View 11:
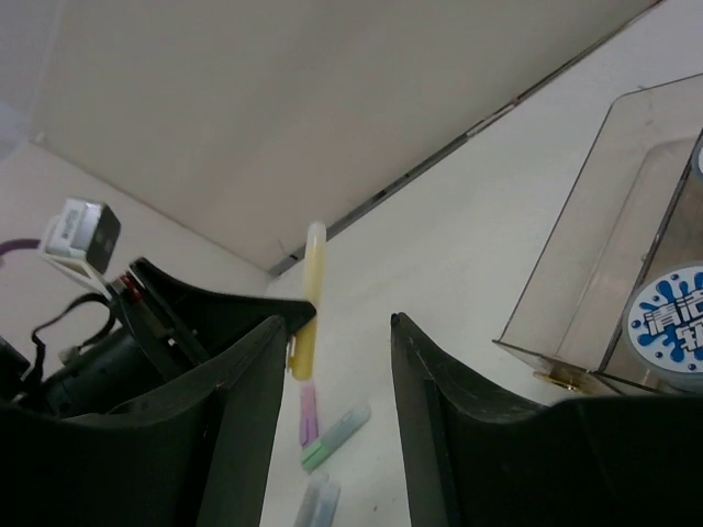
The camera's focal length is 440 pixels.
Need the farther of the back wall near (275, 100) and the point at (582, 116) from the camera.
It would be the back wall near (275, 100).
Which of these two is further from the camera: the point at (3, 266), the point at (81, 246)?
It's the point at (3, 266).
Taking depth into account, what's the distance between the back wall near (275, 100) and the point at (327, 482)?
I'd say 0.565 metres.
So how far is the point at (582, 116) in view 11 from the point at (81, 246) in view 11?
About 0.486 metres apart.
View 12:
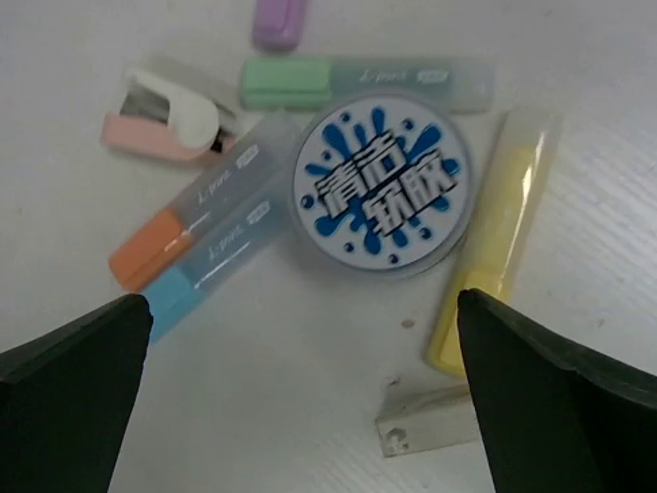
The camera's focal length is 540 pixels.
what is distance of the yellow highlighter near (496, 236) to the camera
0.222 metres.
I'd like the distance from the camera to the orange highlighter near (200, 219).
0.251 metres, roughly.
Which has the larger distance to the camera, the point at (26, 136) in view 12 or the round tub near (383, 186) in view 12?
The point at (26, 136) in view 12, it's more distant.
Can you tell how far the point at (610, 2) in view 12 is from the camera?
The point at (610, 2) in view 12 sits about 0.230 metres away.
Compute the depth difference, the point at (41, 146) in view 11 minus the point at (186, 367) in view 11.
by 0.599 metres
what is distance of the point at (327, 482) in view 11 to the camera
Close to 0.478 metres.
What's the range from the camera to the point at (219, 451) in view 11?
The camera is 0.071 metres from the point at (219, 451) in view 11.
